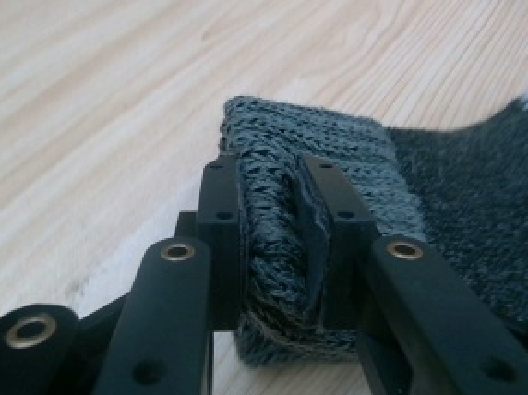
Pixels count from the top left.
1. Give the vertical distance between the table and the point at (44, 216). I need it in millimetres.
around 0 mm
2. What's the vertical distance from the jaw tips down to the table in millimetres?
around 40 mm
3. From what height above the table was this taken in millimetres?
around 135 mm
